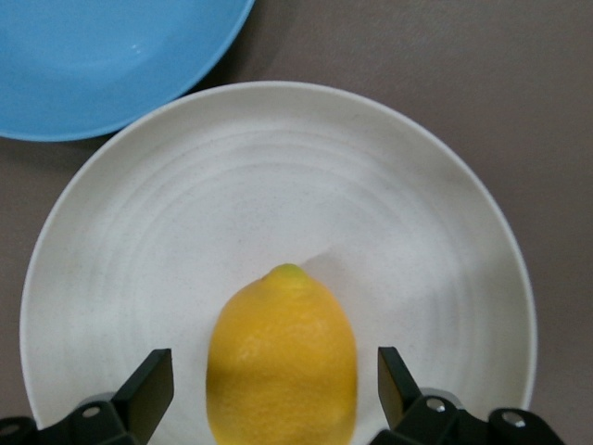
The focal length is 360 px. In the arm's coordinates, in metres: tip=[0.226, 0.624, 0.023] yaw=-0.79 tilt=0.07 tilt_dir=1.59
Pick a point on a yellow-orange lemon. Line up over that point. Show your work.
Yellow-orange lemon: at (283, 357)
Going straight down, the gripper lands at: (275, 354)
Offset right in the picture ≈ 0.007 m
Offset up in the picture ≈ 0.016 m
Picture right, in the arm's axes = (cos(yaw), sin(yaw)) = (cos(-0.79), sin(-0.79)) = (0.704, -0.710)
Picture up, in the arm's axes = (-sin(yaw), cos(yaw)) = (0.710, 0.704)
Move = offset right × picture right + offset up × picture up = 0.007 × (0.704, -0.710) + 0.016 × (0.710, 0.704) = (0.016, 0.006) m
New position = tip + move = (0.226, 0.624) + (0.016, 0.006) = (0.242, 0.630) m
Distance to move = √(0.016² + 0.006²) = 0.017 m
Lined up before the move (within 0.02 m)? 0.017 < 0.02, so yes
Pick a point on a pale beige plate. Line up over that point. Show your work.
Pale beige plate: at (417, 232)
Going straight down, the gripper lands at: (275, 354)
Offset right in the picture ≈ 0.066 m
Offset up in the picture ≈ 0.055 m
Picture right, in the arm's axes = (cos(yaw), sin(yaw)) = (cos(-0.79), sin(-0.79)) = (0.704, -0.710)
Picture up, in the arm's axes = (-sin(yaw), cos(yaw)) = (0.710, 0.704)
Move = offset right × picture right + offset up × picture up = 0.066 × (0.704, -0.710) + 0.055 × (0.710, 0.704) = (0.086, -0.008) m
New position = tip + move = (0.226, 0.624) + (0.086, -0.008) = (0.312, 0.616) m
Distance to move = √(0.086² + (-0.008)²) = 0.086 m
Lined up before the move (within 0.02 m)? 0.086 ≥ 0.02, so no
